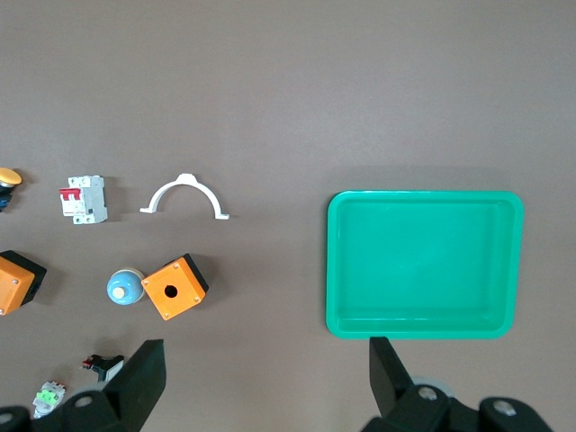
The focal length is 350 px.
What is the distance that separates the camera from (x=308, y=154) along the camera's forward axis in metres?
0.599

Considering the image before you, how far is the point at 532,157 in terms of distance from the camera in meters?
0.597

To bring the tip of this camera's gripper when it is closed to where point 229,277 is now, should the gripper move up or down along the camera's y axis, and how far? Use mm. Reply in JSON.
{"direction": "down", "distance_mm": 49}

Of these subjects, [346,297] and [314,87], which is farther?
[346,297]

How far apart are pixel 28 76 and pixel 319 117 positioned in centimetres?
49.6

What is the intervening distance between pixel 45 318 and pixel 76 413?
0.689 meters

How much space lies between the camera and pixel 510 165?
599 mm

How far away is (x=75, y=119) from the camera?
23.29 inches

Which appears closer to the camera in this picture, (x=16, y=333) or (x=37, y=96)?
(x=37, y=96)

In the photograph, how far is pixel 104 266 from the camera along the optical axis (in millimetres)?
630

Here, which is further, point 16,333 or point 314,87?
point 16,333

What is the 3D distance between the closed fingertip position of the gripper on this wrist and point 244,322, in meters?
0.505

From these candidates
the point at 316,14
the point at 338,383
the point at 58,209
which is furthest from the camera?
the point at 338,383

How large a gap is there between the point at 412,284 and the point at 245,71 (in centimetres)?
47.4

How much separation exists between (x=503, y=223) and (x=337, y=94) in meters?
0.364

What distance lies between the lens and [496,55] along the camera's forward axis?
1.880ft

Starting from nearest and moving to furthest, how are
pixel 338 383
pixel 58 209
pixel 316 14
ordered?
pixel 316 14 < pixel 58 209 < pixel 338 383

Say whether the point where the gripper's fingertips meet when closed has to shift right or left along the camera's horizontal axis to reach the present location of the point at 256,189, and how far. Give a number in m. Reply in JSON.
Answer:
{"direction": "left", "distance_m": 0.049}

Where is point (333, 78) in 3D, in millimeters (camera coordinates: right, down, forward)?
(72, -232, 580)

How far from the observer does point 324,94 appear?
58.4cm

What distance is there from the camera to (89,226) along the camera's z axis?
0.619 meters

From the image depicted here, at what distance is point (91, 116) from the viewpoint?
591 millimetres

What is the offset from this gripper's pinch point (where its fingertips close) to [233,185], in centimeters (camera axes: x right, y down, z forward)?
(-8.8, -11.5, 44.3)

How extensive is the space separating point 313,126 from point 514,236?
0.387 m

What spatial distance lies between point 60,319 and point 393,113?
71.0 centimetres

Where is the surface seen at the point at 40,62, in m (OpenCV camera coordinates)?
(-0.419, -0.260, 0.578)

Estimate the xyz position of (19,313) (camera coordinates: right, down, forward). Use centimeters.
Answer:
(-50.6, 18.0, 64.4)
